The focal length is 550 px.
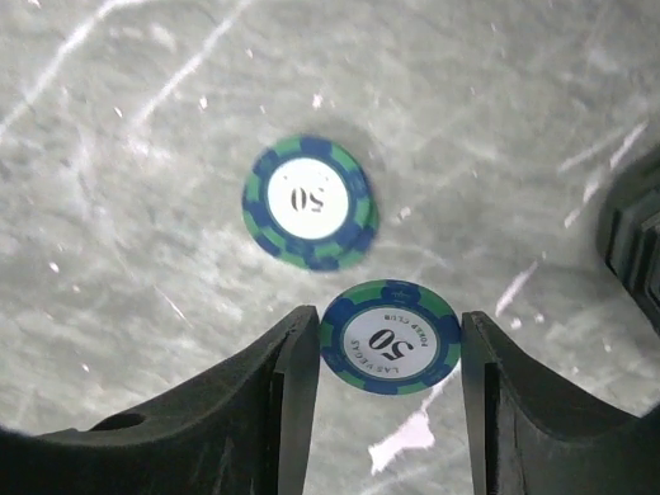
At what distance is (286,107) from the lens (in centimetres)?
18.5

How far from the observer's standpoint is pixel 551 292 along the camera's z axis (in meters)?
0.189

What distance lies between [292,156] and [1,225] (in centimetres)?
11.9

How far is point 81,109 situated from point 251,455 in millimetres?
156

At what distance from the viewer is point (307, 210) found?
18.2 centimetres

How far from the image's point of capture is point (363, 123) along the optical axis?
0.182m

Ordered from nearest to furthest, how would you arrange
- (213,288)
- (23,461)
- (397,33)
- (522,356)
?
1. (23,461)
2. (522,356)
3. (397,33)
4. (213,288)

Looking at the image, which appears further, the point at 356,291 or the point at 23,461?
the point at 356,291

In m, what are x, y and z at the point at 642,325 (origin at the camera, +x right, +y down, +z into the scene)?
(0.114, 0.029, 0.187)

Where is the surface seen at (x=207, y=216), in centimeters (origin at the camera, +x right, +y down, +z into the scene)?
(-4.3, -1.1, 20.5)

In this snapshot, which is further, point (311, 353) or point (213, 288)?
point (213, 288)

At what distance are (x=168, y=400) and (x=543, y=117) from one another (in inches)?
5.47

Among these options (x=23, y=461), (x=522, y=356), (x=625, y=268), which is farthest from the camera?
(x=625, y=268)

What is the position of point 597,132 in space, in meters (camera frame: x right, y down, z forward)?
(0.086, -0.037, 0.167)

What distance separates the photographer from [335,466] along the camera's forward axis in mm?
235

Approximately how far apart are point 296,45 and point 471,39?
55 mm

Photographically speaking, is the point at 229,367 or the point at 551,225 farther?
the point at 551,225

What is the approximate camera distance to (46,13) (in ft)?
0.624

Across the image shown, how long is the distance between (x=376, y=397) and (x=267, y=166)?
10.1 cm

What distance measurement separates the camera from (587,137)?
0.552ft

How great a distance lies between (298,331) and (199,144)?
0.098 metres

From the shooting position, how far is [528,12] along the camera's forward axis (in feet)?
0.523

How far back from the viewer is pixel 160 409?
0.084 m
